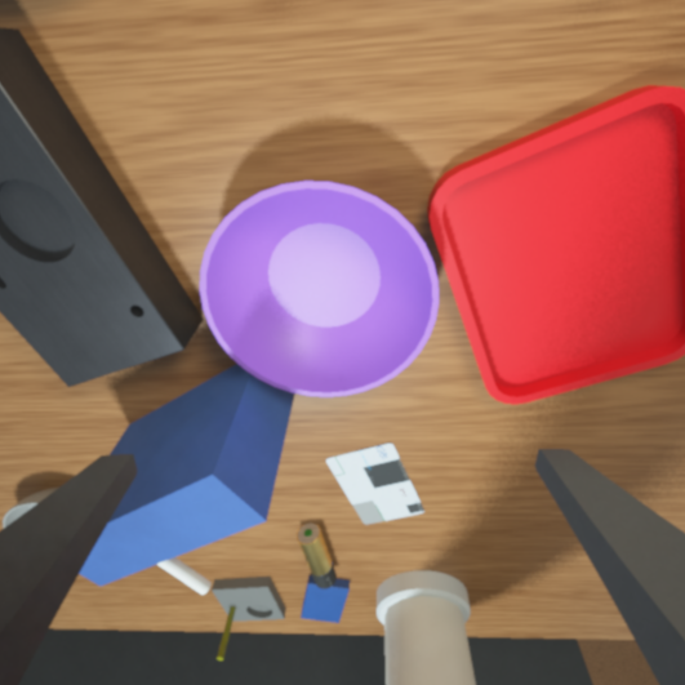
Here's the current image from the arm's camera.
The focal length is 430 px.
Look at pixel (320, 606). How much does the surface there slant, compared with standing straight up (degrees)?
90
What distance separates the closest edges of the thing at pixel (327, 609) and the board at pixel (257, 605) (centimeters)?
1.7
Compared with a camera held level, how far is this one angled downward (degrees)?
57
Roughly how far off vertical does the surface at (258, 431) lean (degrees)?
0
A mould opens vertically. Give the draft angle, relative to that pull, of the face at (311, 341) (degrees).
49
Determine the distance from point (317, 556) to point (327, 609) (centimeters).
11.0
